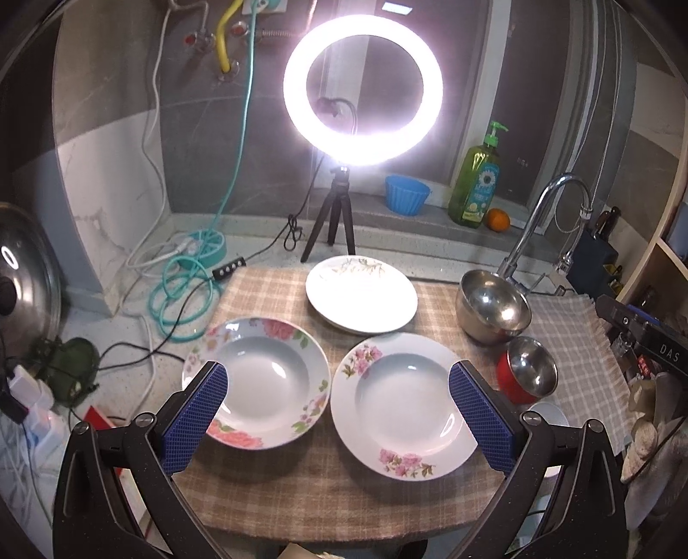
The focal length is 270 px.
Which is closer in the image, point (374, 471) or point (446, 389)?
point (374, 471)

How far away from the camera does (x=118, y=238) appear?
37.1cm

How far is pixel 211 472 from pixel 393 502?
20.1 cm

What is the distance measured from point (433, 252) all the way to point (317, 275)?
13.27 inches

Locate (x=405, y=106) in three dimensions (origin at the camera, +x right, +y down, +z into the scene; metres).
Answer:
(0.161, -0.437, 0.525)

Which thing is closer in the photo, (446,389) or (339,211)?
(446,389)

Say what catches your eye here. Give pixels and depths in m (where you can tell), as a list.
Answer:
- checked cloth (267,293): 0.424 m
- pot lid (22,284)
- tripod (337,195): 0.460 m
- pink-flowered deep plate (402,400): 0.308 m

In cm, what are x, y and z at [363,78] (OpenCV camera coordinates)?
(5.6, -47.9, 47.5)

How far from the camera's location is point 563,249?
0.621 m

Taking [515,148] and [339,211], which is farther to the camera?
[515,148]

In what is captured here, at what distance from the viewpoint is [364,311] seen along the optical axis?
0.421 metres

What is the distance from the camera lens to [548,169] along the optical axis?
24.09 inches

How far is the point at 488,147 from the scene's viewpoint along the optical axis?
490 mm

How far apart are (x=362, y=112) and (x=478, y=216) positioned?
0.387m

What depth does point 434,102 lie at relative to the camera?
1.128 ft

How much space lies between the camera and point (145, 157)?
39.5 centimetres

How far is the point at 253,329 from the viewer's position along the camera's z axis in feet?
1.107

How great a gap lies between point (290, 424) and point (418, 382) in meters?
0.177
